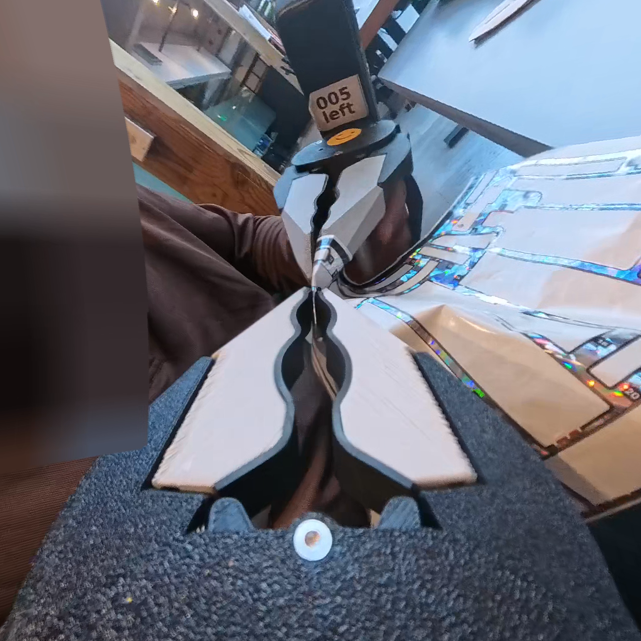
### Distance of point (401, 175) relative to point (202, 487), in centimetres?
18.6 cm

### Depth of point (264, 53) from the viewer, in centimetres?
452.5 cm

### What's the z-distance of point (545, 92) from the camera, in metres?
0.223 m

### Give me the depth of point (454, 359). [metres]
0.124 m

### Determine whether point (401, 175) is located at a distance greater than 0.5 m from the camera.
no

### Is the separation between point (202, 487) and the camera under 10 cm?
yes

